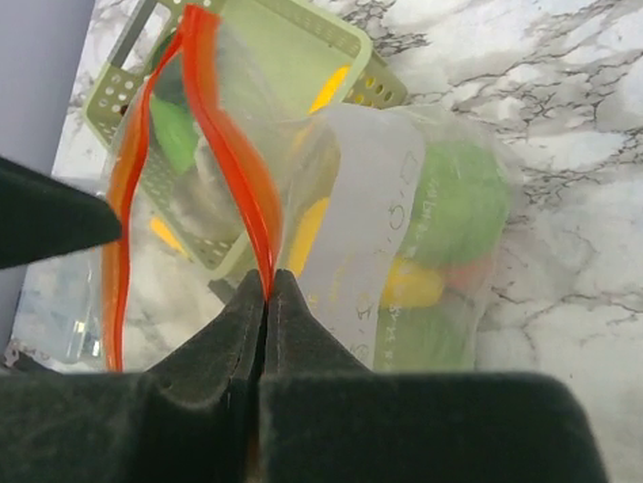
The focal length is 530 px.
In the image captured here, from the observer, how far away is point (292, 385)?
0.034m

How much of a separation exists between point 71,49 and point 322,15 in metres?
0.575

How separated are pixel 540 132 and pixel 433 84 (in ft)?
0.301

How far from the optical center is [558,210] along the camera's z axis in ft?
1.131

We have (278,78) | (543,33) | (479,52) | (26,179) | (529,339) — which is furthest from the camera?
(278,78)

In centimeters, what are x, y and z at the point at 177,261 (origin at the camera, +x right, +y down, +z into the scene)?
(-14.8, 2.0, 54.1)

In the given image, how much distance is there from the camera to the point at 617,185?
32.8 centimetres

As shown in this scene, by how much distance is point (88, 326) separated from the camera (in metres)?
0.596

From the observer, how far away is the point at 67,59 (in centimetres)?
77.5

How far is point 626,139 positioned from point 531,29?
10.4 cm

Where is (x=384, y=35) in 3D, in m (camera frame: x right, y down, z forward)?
(0.053, -0.173, 0.442)

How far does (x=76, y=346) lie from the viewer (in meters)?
0.602

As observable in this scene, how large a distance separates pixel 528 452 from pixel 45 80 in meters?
0.872

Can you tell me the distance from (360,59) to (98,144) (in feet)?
1.465

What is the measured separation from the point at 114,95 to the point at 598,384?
501mm

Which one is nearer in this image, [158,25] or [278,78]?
[278,78]

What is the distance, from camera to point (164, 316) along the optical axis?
0.539 m

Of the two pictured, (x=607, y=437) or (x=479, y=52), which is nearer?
(x=607, y=437)

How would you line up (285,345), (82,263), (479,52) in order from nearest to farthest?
(285,345), (479,52), (82,263)

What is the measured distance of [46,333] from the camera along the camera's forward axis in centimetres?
65.5

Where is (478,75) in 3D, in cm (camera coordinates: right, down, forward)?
(11.4, -12.2, 38.9)

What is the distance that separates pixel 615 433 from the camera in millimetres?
311

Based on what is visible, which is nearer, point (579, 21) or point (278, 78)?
point (579, 21)
